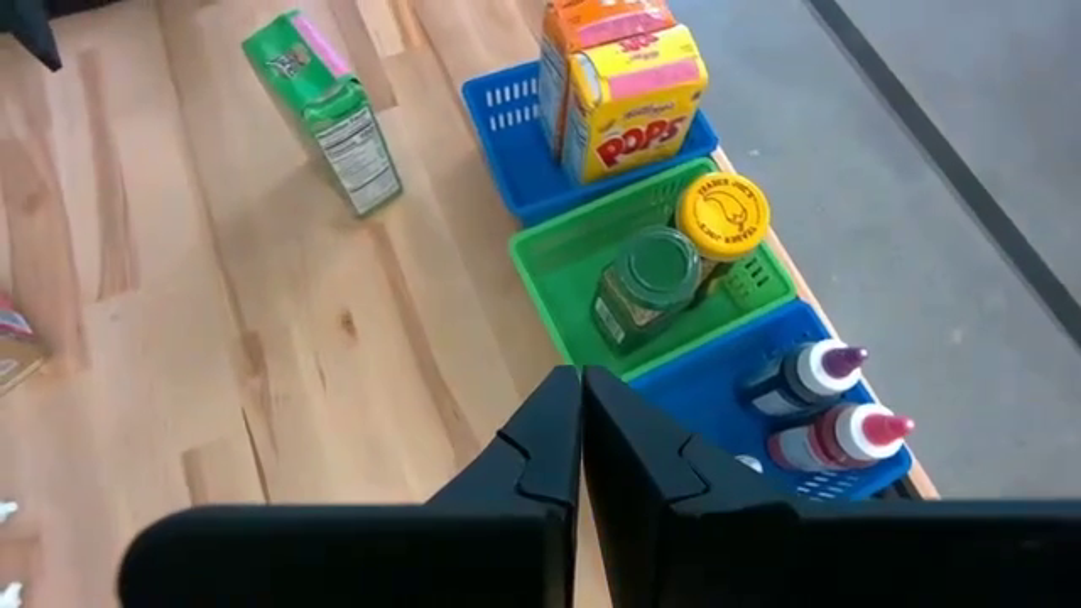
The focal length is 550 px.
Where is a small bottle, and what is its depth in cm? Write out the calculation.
Location: (853, 436)
Edges: (838, 406), (842, 470)
Apparent size = √((842 − 838)² + (470 − 406)²) = 64 px
Real size ≈ 3.4 cm
Depth = focal length × real size ÷ apparent size = 550 × 3.4 ÷ 64 = 29.2 cm
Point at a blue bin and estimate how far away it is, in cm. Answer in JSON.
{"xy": [524, 166], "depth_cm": 43.4}
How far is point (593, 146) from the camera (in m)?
0.341
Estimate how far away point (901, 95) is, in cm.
148.1
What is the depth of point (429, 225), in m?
0.416
